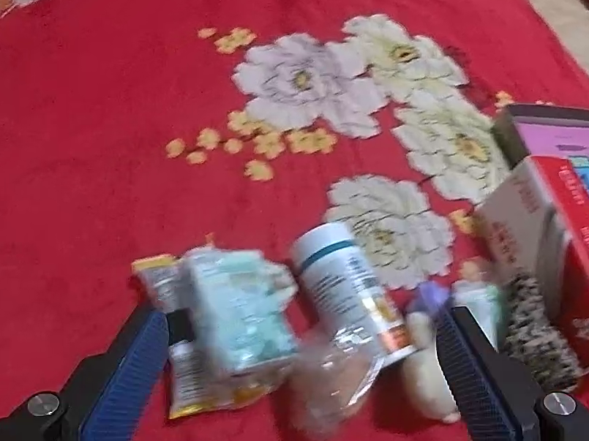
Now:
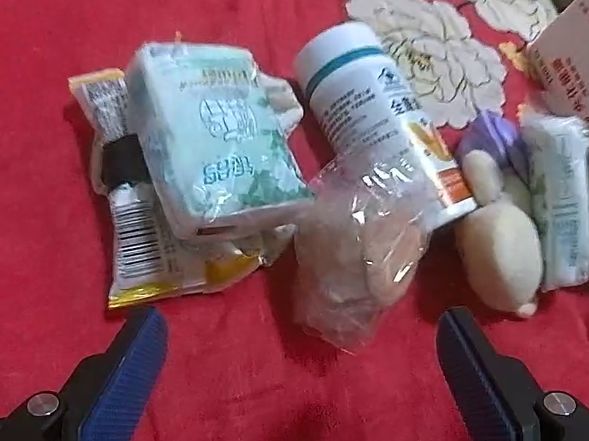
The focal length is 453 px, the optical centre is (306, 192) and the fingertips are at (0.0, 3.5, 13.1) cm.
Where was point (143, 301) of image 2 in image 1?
[191, 412]
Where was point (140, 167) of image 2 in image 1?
[191, 331]
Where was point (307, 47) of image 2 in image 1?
[299, 241]
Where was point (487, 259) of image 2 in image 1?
[415, 387]
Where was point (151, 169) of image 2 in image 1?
[200, 336]
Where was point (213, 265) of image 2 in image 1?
[237, 392]
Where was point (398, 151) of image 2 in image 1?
[358, 318]
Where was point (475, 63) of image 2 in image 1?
[428, 233]
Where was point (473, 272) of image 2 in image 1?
[410, 394]
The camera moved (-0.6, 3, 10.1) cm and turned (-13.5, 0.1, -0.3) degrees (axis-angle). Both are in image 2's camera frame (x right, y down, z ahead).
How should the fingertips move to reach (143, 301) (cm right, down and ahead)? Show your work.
Same point in image 1: (191, 412)
Lens distortion: too large to triangulate
Depth ~ 16.5 cm
Right of the camera ~ -6.4 cm
Down from the camera ~ 4.3 cm
Offset = (right, down, depth) - fingertips = (-6.4, 4.3, 16.5) - (0.0, 3.5, 13.1) = (-6.4, 0.8, 3.4) cm
Would closing now pinch that exact spot? no
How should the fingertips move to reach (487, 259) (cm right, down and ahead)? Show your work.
Same point in image 1: (415, 387)
Lens distortion: large, but it mostly cancels out here
Corrected for the turn = (415, 387) rotated by (13.5, -0.1, 0.3) degrees = (406, 271)
Disparity in x = 406 - 487 = -81 px
Pixels from centre = 406 - 306 = 100 px
Depth = (focal length * move right - pixels from centre * move ahead) / disparity = (453 * (-0.6) - 100 * 10.1) / (-81) = (-271.8 - 1010) / (-81) = -1281.8 / (-81) = 15.8 cm
Right of the camera ~ 6.7 cm
Down from the camera ~ 2.5 cm
Offset = (right, down, depth) - fingertips = (6.7, 2.5, 15.8) - (0.0, 3.5, 13.1) = (6.7, -1.0, 2.7) cm
Would closing now pinch that exact spot? no
